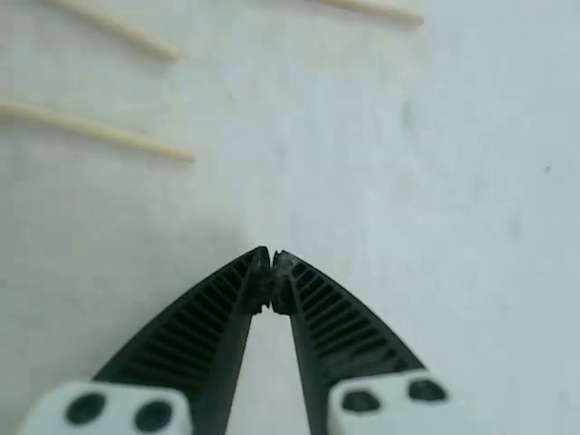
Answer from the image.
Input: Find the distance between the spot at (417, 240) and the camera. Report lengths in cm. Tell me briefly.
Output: In camera coordinates, the spot at (417, 240) has a depth of 15.8 centimeters.
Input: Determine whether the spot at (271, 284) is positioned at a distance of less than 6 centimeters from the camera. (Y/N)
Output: N
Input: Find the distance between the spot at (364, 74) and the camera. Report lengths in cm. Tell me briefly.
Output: Along the camera's viewing axis, the spot at (364, 74) is 15.5 centimeters out.
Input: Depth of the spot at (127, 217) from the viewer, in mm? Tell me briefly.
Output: The range from the camera to the spot at (127, 217) is 133 millimeters.
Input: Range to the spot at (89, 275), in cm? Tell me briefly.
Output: In this image, the depth of the spot at (89, 275) is roughly 12.9 centimeters.
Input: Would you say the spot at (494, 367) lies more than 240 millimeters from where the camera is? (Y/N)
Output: N
